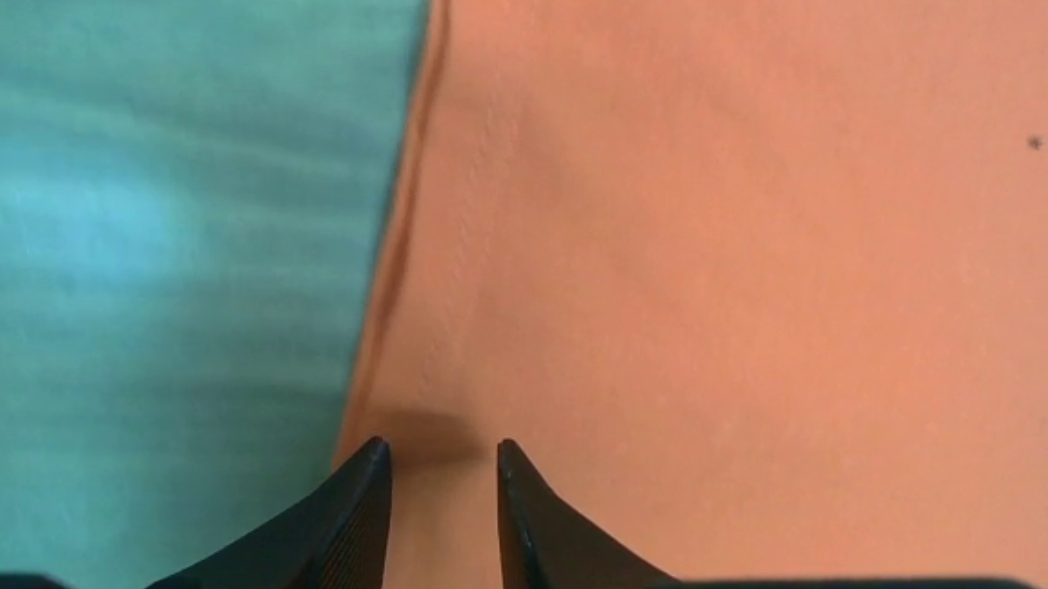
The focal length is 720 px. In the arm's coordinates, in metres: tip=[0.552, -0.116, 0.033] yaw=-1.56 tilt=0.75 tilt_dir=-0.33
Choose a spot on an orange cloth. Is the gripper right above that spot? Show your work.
Orange cloth: at (717, 245)
Going straight down, the gripper lands at: (430, 444)
Offset right in the picture ≈ 0.067 m
Offset up in the picture ≈ 0.042 m
Picture right, in the arm's axes = (cos(yaw), sin(yaw)) = (cos(-1.56), sin(-1.56)) = (0.011, -1.000)
Picture up, in the arm's axes = (-sin(yaw), cos(yaw)) = (1.000, 0.011)
Move = offset right × picture right + offset up × picture up = 0.067 × (0.011, -1.000) + 0.042 × (1.000, 0.011) = (0.043, -0.067) m
New position = tip + move = (0.552, -0.116) + (0.043, -0.067) = (0.595, -0.183) m
Distance to move = √(0.043² + (-0.067)²) = 0.080 m
Lined up (within 0.02 m)? 0.080 ≥ 0.02, so no
